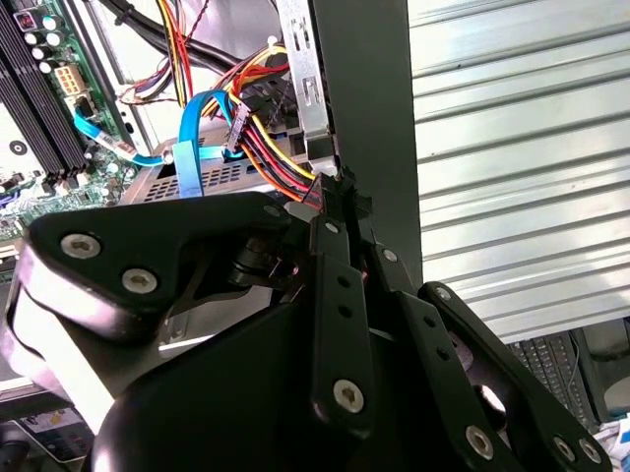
Operator: Is the surface at (391, 415) less than 34 millimeters out from the lens? Write 1 for yes and 0 for no.
Robot: 0
Operator: In terms of distance from the camera, does the surface at (472, 349) exceed the surface at (63, 219)? Write 1 for yes and 0 for no.
Robot: 1
Operator: Is it the surface at (593, 301) or the surface at (70, 235) that's closer to the camera?
Robot: That would be the surface at (70, 235).
Operator: In this photo, does the surface at (97, 289) lie less than 40 millimeters from the point the shot was taken from? Write 1 for yes and 0 for no.
Robot: 0
Operator: Camera-to-surface at (498, 388) range? Measure in millimeters.
Robot: Roughly 97 millimeters.
